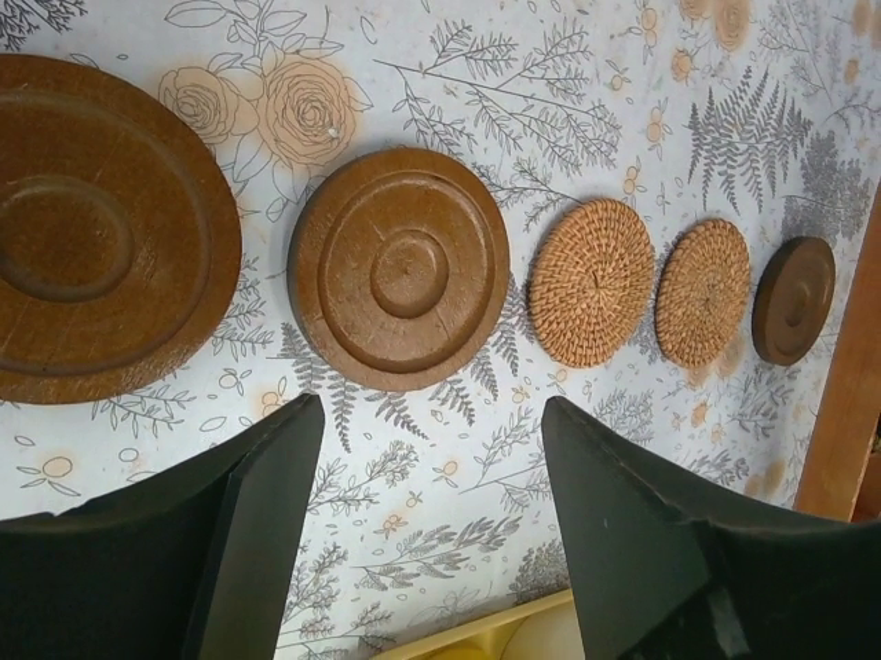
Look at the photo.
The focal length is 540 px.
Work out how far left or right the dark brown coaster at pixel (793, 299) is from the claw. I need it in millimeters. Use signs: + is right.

294

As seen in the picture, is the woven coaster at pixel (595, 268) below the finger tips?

no

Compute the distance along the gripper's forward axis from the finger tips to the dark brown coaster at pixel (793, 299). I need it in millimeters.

224

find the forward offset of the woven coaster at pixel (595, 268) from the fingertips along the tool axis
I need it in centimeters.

14.7

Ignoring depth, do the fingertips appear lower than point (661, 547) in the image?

no

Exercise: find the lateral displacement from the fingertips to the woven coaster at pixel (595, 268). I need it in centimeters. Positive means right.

9.1

